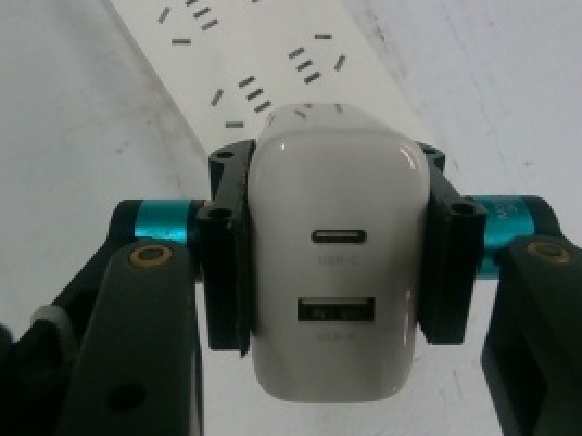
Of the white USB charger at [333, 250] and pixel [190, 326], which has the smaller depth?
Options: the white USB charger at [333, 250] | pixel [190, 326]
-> pixel [190, 326]
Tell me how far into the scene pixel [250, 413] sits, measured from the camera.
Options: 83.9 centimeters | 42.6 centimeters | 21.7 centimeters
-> 21.7 centimeters
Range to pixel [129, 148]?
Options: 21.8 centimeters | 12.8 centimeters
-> 21.8 centimeters
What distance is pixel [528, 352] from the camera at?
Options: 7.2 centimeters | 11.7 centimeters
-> 7.2 centimeters
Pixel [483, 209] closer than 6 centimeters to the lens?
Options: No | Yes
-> No
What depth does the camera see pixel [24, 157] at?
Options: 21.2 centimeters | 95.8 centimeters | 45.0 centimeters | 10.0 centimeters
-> 21.2 centimeters
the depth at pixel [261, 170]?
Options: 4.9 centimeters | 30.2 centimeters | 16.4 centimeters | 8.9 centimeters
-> 8.9 centimeters
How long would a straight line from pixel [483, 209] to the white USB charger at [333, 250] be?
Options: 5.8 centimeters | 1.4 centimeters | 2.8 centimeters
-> 2.8 centimeters
